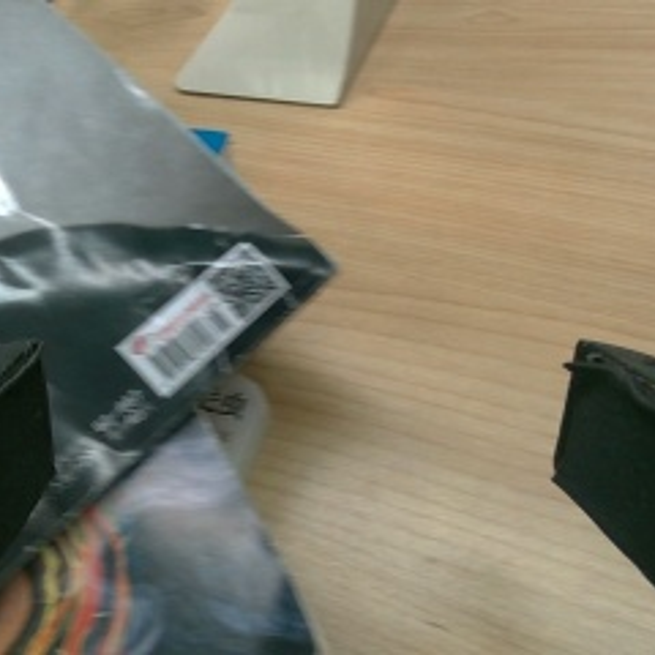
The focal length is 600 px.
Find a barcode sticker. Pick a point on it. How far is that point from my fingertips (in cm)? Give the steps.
Where the fingertips would meet: at (296, 361), depth ≈ 11.2 cm
Barcode sticker: at (206, 317), depth ≈ 13.2 cm
Forward = object depth - fingertip depth = 13.2 - 11.2 = 2.0 cm
Right of the fingertips ≈ -1.9 cm
Down from the fingertips ≈ -0.9 cm
Total distance = sqrt(forward^2 + right^2 + down^2) = sqrt(2.0^2 + (-1.9)^2 + (-0.9)^2) = 2.9 cm
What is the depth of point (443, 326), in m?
0.182
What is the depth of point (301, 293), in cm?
13.5
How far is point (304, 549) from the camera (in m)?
0.155
